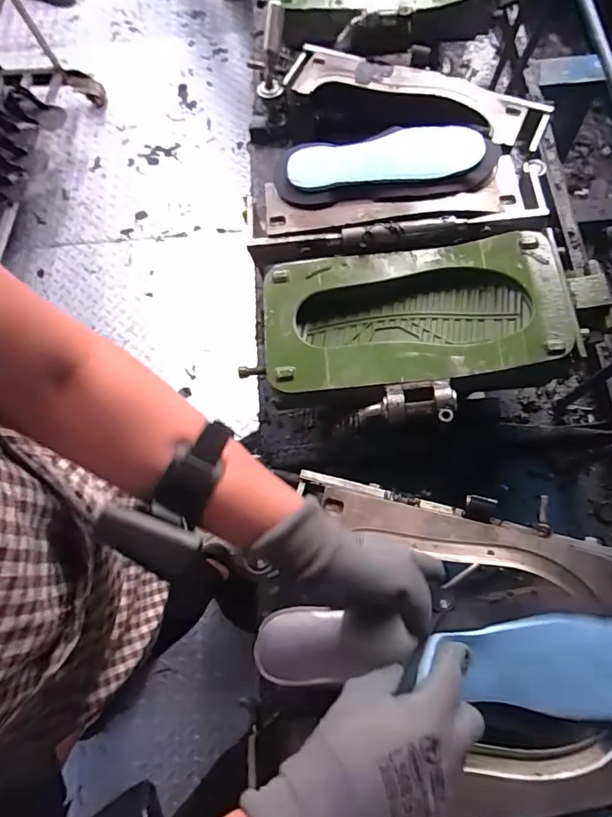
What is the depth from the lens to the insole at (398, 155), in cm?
59.5
